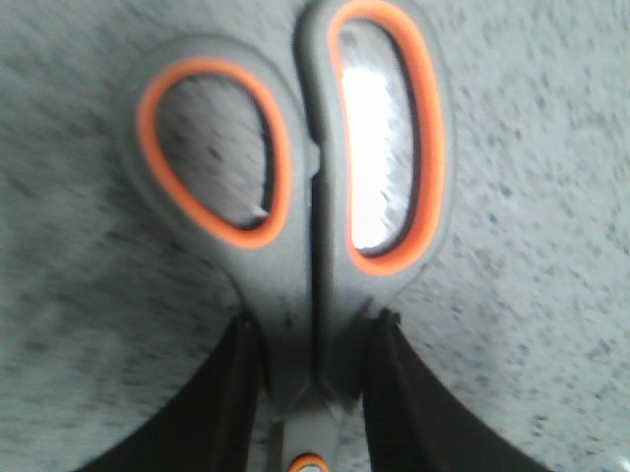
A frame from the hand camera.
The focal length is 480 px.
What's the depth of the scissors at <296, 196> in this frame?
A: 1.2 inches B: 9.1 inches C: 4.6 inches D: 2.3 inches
C
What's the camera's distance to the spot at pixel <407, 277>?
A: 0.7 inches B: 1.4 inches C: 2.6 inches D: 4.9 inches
D
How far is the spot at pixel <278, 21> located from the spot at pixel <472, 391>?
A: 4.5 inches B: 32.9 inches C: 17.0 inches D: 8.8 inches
A
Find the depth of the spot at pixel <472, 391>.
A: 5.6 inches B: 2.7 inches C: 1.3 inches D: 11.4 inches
A
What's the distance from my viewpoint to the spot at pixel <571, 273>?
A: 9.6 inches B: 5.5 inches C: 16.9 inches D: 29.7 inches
B
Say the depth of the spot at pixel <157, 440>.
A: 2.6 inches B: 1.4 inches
A
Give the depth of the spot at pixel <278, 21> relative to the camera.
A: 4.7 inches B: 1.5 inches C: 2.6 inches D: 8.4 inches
A
